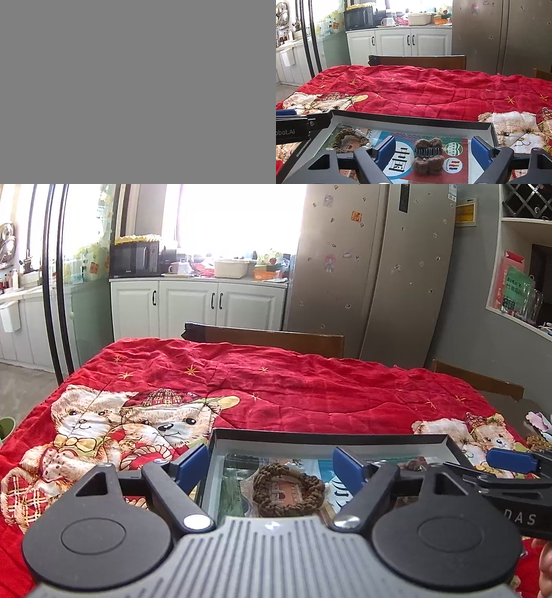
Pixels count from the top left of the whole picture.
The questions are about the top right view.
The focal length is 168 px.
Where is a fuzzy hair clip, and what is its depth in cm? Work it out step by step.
Position in the image: (428, 155)
Opposite edges: (415, 156), (443, 156)
Span in pixels = 443 - 415 = 28 px
Physical span ≈ 3.8 cm
Distance from the camera = focal length × physical span / span in pixels = 168 × 3.8 / 28 = 22.8 cm
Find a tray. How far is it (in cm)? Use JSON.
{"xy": [412, 118], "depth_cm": 29.1}
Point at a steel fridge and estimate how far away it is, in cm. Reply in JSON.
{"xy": [505, 15], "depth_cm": 110.1}
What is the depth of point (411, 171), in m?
0.227
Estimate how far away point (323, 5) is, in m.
1.481
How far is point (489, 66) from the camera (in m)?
1.335
